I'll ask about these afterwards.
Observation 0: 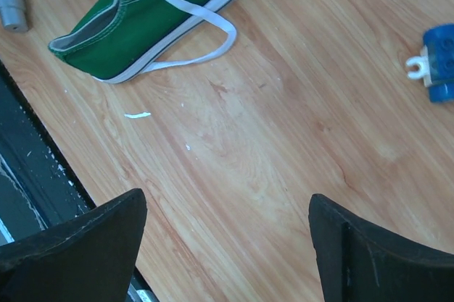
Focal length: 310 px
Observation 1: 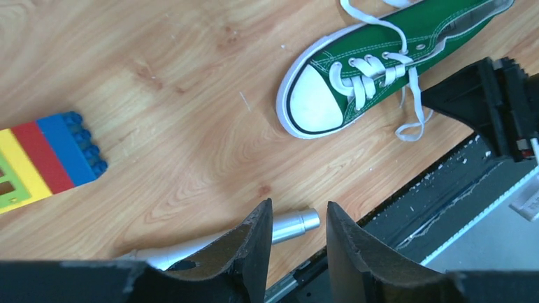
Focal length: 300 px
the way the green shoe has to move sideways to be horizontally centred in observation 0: right.
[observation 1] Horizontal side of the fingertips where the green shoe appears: right
